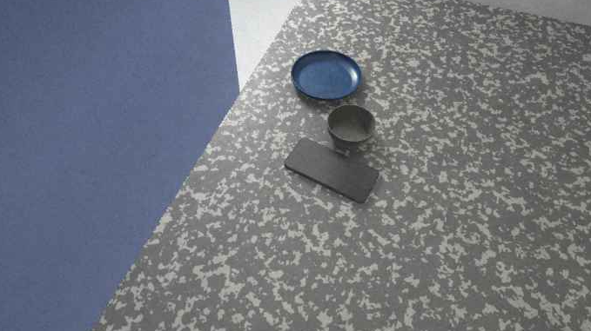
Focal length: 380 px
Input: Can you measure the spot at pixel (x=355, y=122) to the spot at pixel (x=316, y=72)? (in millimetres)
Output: 149 mm
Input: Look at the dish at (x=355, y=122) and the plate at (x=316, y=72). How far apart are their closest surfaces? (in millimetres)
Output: 33 mm
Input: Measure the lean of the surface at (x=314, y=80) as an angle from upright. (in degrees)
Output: 90°
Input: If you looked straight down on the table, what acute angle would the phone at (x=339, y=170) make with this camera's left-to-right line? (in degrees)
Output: 29°
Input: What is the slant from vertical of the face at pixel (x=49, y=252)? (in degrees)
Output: 0°
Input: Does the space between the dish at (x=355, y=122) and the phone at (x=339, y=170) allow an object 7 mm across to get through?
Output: yes
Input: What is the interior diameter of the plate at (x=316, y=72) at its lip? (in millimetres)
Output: 136 mm
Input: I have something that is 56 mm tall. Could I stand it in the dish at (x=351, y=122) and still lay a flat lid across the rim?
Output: no
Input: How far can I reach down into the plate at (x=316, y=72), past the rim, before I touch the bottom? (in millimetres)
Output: 16 mm
